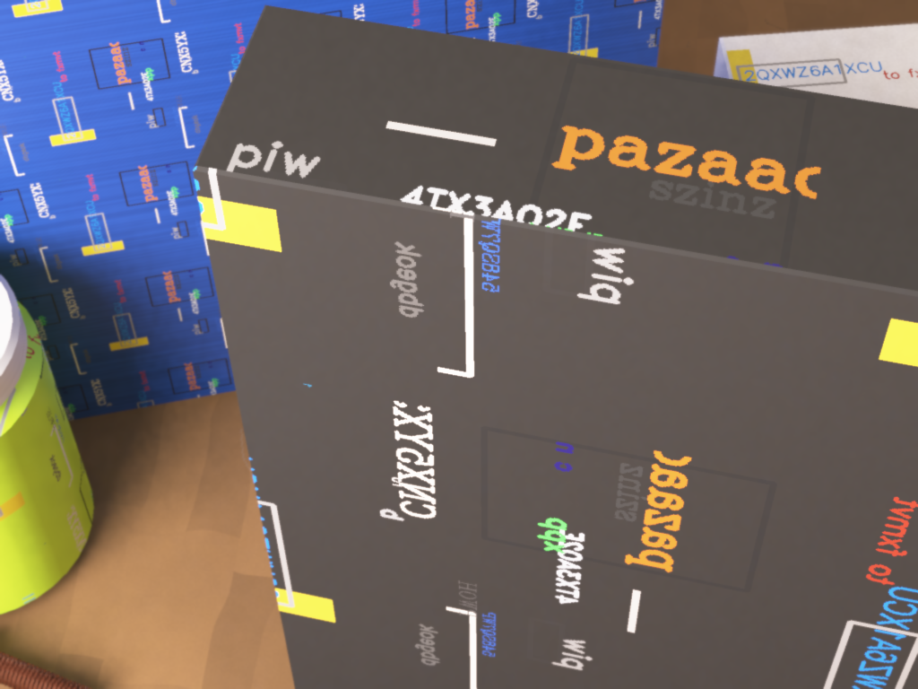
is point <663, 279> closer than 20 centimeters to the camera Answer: no
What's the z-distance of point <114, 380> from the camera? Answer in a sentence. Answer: It's roughly 64.3 centimeters from the lens.
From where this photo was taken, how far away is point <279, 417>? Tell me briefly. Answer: About 44.4 centimeters.
